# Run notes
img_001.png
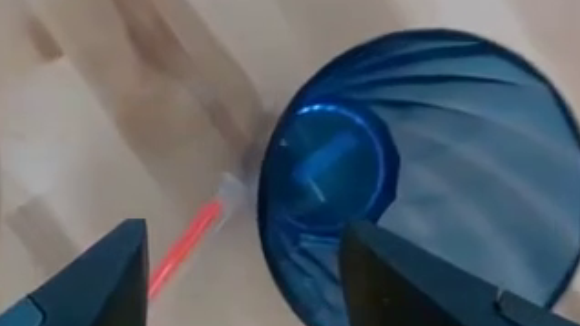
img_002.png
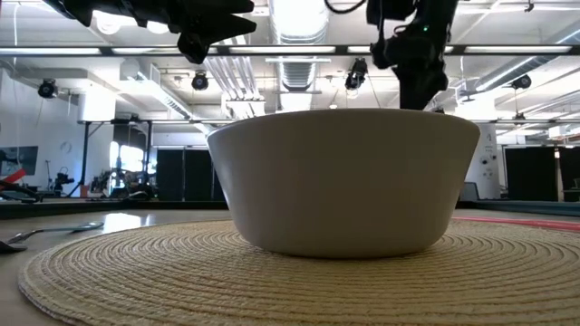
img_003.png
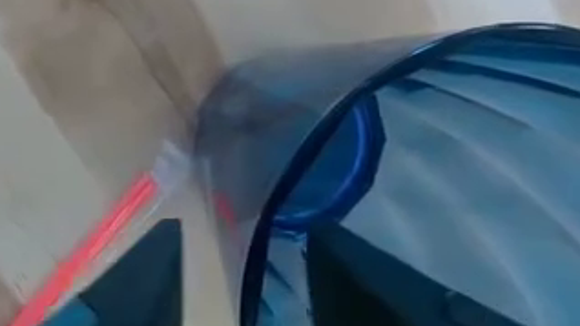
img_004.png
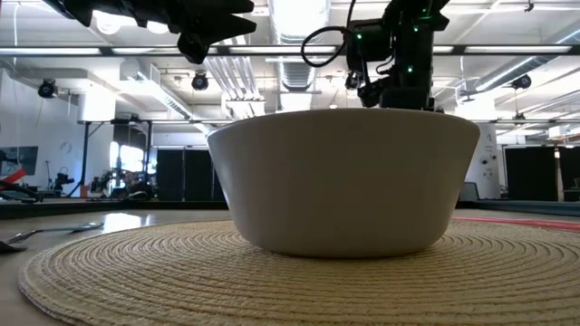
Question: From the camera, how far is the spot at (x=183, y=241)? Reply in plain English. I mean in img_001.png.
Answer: About 10.2 inches from the camera.

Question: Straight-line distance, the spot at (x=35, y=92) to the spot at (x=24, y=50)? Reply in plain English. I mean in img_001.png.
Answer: Straight line: 0.7 inches.

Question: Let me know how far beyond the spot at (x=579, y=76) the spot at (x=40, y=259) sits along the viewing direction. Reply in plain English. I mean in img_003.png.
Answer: Just about 3.2 inches.

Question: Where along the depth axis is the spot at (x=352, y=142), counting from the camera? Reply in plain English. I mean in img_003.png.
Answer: It's about 8.4 inches away.

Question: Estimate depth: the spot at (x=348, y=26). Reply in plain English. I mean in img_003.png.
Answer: I'd estimate 8.1 inches.

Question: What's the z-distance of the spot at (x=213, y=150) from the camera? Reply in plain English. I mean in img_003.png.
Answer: Close to 7.4 inches.

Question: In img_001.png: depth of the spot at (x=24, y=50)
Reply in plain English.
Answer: 9.4 inches from the camera.

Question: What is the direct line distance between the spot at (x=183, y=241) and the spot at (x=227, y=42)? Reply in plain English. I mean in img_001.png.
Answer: approx 3.5 inches

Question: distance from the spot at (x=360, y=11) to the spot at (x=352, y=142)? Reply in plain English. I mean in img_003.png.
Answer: Around 1.8 inches, point to point.

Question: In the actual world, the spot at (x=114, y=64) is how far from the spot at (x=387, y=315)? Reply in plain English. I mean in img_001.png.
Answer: Around 7.5 inches, point to point.

